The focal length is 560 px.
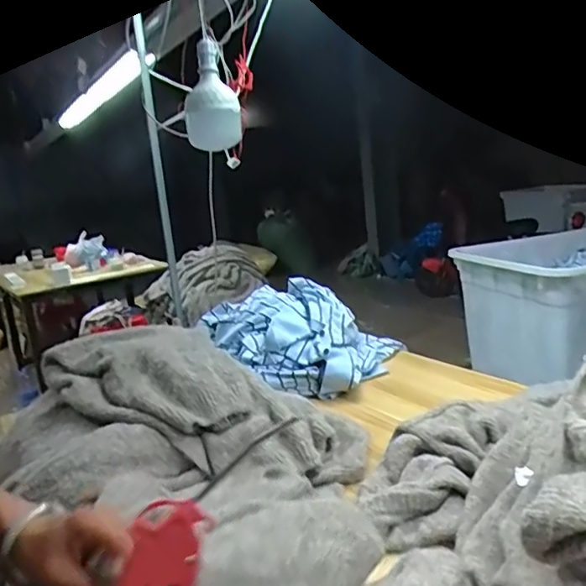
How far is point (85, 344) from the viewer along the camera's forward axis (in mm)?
1050

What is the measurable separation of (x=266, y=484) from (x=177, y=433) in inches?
6.42

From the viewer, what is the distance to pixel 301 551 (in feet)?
1.70

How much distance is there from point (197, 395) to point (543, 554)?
1.789ft

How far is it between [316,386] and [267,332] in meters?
0.17

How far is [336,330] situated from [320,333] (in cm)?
4.3

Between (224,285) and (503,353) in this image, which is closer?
(503,353)

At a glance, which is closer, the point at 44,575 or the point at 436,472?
the point at 44,575

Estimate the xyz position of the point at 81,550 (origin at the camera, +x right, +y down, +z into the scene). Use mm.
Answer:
(-180, 220, 476)

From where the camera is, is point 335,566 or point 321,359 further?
point 321,359

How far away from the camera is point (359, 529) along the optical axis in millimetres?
583

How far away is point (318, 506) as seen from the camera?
1.931 feet

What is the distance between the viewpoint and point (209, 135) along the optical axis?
1199mm

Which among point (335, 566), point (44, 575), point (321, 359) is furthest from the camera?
point (321, 359)

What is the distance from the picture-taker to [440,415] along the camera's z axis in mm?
924

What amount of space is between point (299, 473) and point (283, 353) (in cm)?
45.4

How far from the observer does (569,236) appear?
103.11 inches

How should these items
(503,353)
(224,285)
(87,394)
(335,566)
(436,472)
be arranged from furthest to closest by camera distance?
(224,285) > (503,353) > (87,394) > (436,472) > (335,566)

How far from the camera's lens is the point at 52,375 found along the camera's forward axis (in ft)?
3.36

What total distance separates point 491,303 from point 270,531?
1893 millimetres

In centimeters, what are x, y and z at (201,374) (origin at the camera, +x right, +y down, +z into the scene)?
(-15.1, 13.6, 92.3)

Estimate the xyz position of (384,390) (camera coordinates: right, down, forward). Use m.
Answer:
(0.221, 0.238, 1.353)

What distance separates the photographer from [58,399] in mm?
950
